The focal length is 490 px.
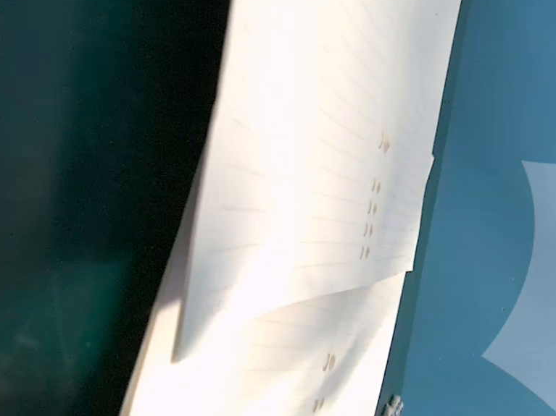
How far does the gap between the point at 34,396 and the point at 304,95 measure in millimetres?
89

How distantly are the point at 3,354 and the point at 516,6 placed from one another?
1.707 feet

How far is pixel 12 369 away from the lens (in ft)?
0.261

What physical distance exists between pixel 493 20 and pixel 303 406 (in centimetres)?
42.1

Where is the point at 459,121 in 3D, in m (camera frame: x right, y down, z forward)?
(0.192, -0.084, 0.509)

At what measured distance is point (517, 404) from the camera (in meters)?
0.545

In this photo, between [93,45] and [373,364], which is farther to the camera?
[373,364]

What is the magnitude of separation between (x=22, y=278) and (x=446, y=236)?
51.4 centimetres

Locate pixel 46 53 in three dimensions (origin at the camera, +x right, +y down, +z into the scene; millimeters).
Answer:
(-35, -22, 75)

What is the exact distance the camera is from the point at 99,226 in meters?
0.090

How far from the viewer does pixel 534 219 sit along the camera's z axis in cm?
50.0

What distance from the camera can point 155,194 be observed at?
0.332ft

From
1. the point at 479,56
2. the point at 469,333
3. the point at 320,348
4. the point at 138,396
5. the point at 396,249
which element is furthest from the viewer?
the point at 469,333

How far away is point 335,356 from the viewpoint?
239 mm

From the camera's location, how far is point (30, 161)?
0.076 meters

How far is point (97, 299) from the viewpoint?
0.306 ft

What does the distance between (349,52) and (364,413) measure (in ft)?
0.831

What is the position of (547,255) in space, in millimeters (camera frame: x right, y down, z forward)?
(282, 47, 502)

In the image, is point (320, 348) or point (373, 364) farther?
point (373, 364)

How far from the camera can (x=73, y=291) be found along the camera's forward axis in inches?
3.47

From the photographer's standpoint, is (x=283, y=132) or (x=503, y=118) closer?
(x=283, y=132)

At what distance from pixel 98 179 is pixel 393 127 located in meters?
0.183

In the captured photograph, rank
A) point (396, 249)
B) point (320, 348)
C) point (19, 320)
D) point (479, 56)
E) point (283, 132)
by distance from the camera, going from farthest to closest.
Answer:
point (479, 56) > point (396, 249) > point (320, 348) > point (283, 132) > point (19, 320)
